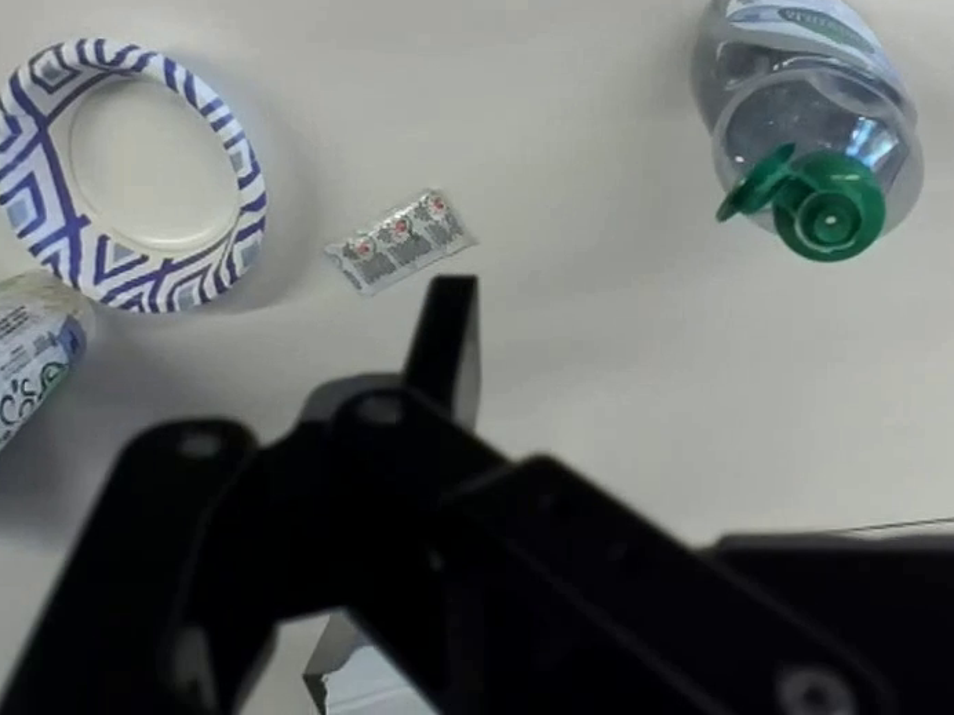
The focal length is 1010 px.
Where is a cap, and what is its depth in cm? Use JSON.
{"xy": [816, 189], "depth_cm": 29.1}
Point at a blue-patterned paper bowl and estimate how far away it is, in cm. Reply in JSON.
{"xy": [137, 272], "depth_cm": 57.5}
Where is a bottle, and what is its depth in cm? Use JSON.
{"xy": [804, 104], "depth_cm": 32.6}
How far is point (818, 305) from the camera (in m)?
0.538
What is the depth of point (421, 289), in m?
0.573
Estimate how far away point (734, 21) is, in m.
0.404
